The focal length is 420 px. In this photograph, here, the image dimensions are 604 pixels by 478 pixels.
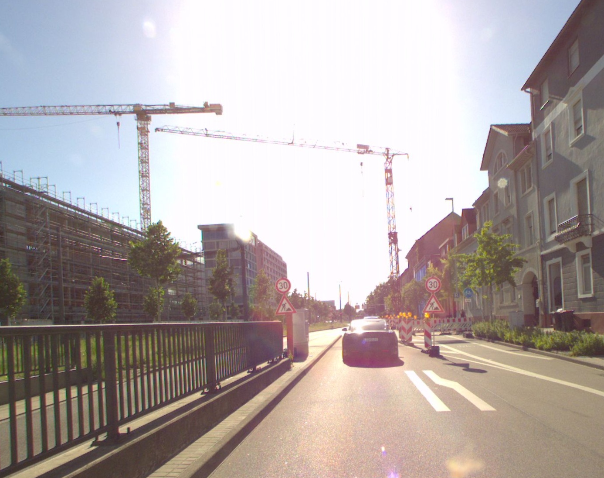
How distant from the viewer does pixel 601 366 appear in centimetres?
1017

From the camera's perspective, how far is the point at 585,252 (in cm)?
1957

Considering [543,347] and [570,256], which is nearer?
[543,347]

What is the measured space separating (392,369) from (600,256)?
13349 mm

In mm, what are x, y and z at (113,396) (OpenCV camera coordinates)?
(-1648, 1386, 3806)

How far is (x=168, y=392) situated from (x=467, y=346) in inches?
619

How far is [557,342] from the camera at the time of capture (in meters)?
14.0

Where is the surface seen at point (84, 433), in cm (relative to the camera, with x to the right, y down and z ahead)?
(-168, 150, 333)

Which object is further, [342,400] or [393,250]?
[393,250]

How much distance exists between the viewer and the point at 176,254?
64.5ft

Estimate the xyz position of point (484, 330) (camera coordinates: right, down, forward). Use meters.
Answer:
(10.05, 4.83, 21.66)

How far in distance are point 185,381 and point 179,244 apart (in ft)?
50.0

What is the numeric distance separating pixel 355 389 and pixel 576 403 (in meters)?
4.19

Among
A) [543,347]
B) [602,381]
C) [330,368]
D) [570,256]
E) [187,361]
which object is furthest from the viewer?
[570,256]

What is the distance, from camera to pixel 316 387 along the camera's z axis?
903 centimetres

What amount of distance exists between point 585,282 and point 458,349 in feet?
29.1

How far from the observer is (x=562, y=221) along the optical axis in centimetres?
2195

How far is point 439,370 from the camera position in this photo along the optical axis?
1083 cm

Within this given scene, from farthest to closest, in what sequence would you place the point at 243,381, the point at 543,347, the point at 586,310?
the point at 586,310 → the point at 543,347 → the point at 243,381

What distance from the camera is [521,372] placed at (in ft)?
33.0

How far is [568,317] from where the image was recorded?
20010mm

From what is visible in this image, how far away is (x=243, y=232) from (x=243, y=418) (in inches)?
1170

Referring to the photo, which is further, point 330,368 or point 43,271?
point 43,271
